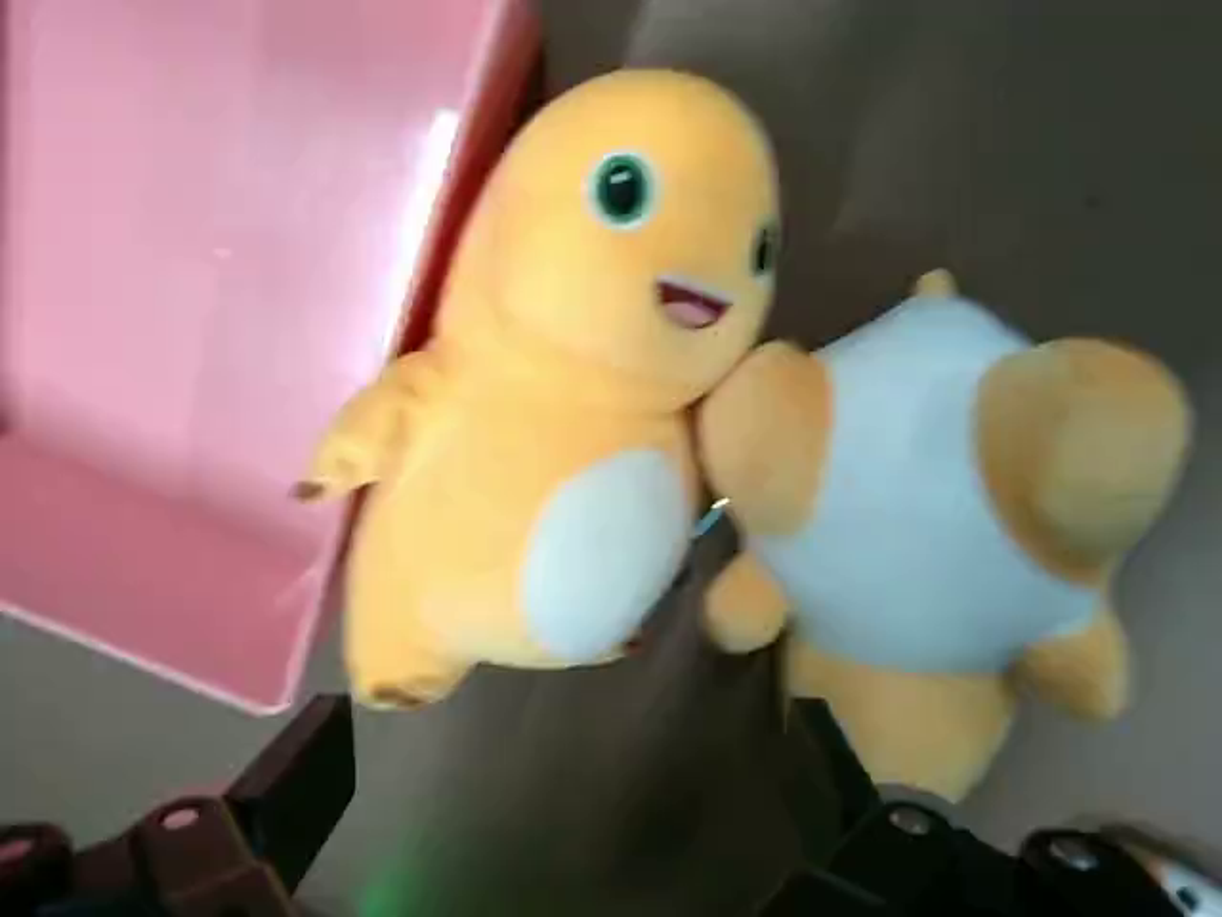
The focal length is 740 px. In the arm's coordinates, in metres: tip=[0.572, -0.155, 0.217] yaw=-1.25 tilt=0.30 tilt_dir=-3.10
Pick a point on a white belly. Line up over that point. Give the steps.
White belly: pixel (608, 558)
Spot straight below the gripper: (621, 488)
Offset right in the picture ≈ -0.004 m
Offset up in the picture ≈ -0.025 m
Picture right, in the arm's axes = (cos(yaw), sin(yaw)) = (cos(-1.25), sin(-1.25)) = (0.315, -0.949)
Picture up, in the arm's axes = (-sin(yaw), cos(yaw)) = (0.949, 0.315)
Move = offset right × picture right + offset up × picture up = -0.004 × (0.315, -0.949) + (-0.025) × (0.949, 0.315) = (-0.025, -0.004) m
Target = tip + move = (0.572, -0.155) + (-0.025, -0.004) = (0.547, -0.159) m
Length of the move = √((-0.025)² + (-0.004)²) = 0.025 m
Lined up already (within 0.02 m)? 0.025 ≥ 0.02, so no
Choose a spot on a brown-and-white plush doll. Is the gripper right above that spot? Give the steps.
Brown-and-white plush doll: pixel (936, 518)
Spot straight below the gripper: (621, 488)
Offset right in the picture ≈ 0.106 m
Offset up in the picture ≈ -0.008 m
Picture right, in the arm's axes = (cos(yaw), sin(yaw)) = (cos(-1.25), sin(-1.25)) = (0.315, -0.949)
Picture up, in the arm's axes = (-sin(yaw), cos(yaw)) = (0.949, 0.315)
Move = offset right × picture right + offset up × picture up = 0.106 × (0.315, -0.949) + (-0.008) × (0.949, 0.315) = (0.026, -0.103) m
Target = tip + move = (0.572, -0.155) + (0.026, -0.103) = (0.598, -0.258) m
Length of the move = √(0.026² + (-0.103)²) = 0.106 m
Lined up (within 0.02 m)? 0.106 ≥ 0.02, so no
